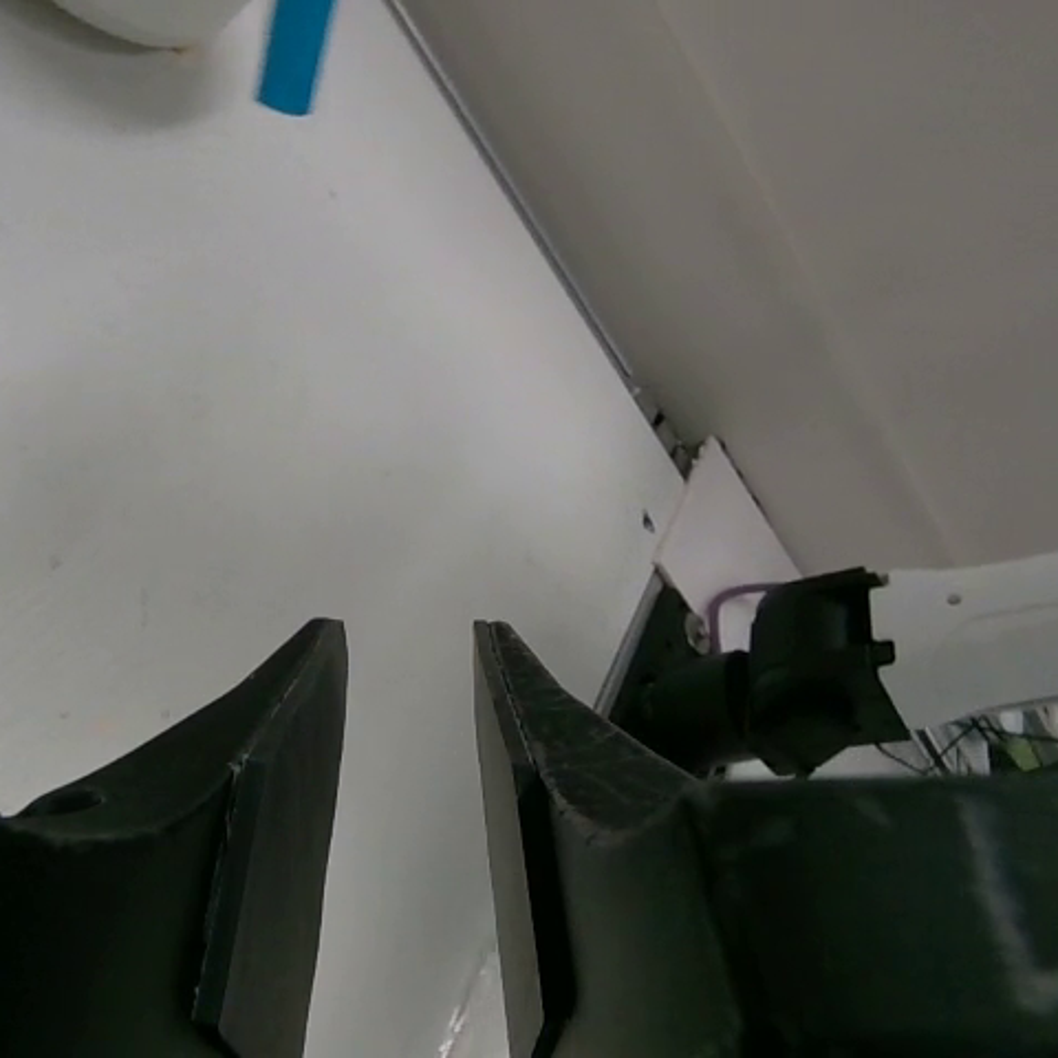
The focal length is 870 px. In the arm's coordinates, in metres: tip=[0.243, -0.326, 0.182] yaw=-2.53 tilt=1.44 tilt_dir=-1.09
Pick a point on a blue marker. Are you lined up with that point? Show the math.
Blue marker: at (305, 67)
Spot straight below the gripper: (27, 793)
Error right in the image ≈ -0.037 m (as if seen from straight overhead; perspective puts the point's pixel right of the landing spot)
Error up in the image ≈ 0.113 m
Image right, in the arm's axes = (cos(yaw), sin(yaw)) = (cos(-2.53), sin(-2.53)) = (-0.819, -0.574)
Image up, in the arm's axes = (-sin(yaw), cos(yaw)) = (0.574, -0.819)
Move = error right × image right + error up × image up = -0.037 × (-0.819, -0.574) + 0.113 × (0.574, -0.819) = (0.095, -0.071) m
New position = tip + move = (0.243, -0.326) + (0.095, -0.071) = (0.338, -0.397) m
Length of the move = √(0.095² + (-0.071)²) = 0.119 m
Lined up (within 0.02 m)? 0.119 ≥ 0.02, so no
